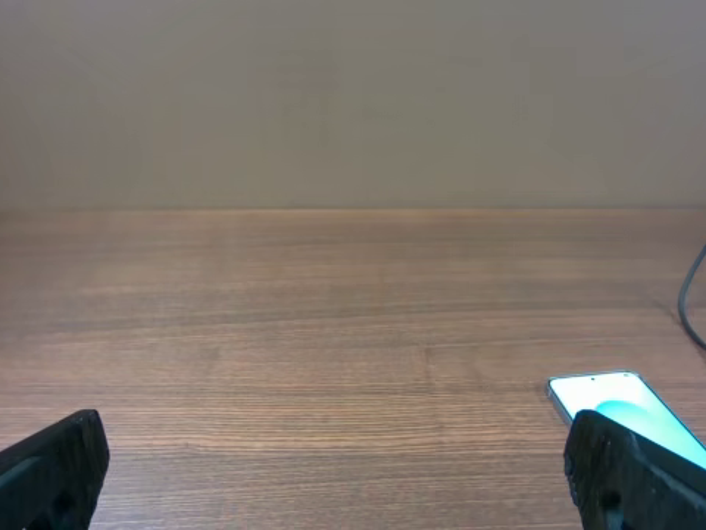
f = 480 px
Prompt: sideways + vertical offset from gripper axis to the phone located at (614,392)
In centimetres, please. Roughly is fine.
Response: 19 cm right, 15 cm down.

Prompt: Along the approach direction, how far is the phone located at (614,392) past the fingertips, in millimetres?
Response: 190 mm.

